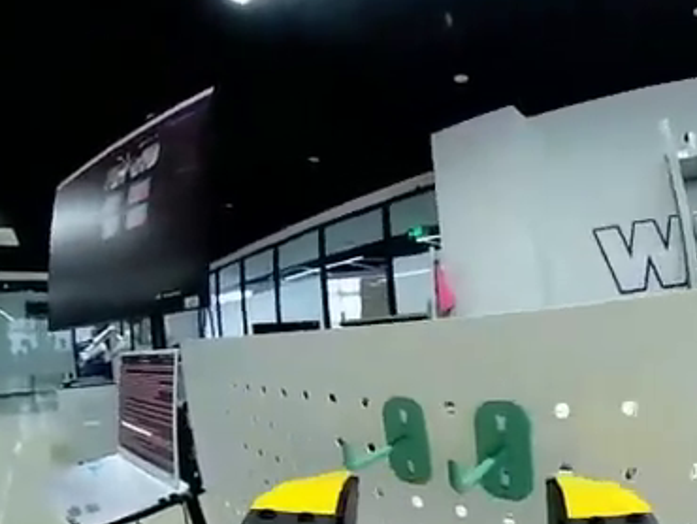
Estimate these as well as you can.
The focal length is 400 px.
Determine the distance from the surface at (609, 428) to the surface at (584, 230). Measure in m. approximately 2.60 m
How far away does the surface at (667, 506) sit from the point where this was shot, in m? approximately 0.09 m
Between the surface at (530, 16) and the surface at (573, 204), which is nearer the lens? the surface at (530, 16)
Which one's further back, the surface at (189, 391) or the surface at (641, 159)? the surface at (641, 159)
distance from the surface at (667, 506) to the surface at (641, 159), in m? approximately 2.71 m
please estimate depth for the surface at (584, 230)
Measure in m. approximately 2.26 m
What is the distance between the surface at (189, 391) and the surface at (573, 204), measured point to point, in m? approximately 2.60 m
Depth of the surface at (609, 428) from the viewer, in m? approximately 0.11 m
